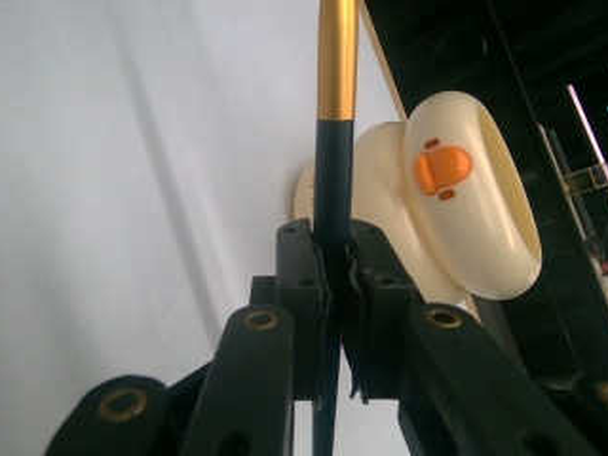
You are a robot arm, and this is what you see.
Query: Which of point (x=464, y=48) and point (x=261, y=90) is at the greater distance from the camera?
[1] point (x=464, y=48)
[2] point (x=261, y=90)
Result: [1]
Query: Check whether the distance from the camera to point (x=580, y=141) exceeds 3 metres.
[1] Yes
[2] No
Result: [2]
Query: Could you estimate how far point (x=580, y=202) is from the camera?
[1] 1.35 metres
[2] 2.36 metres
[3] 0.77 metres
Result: [1]
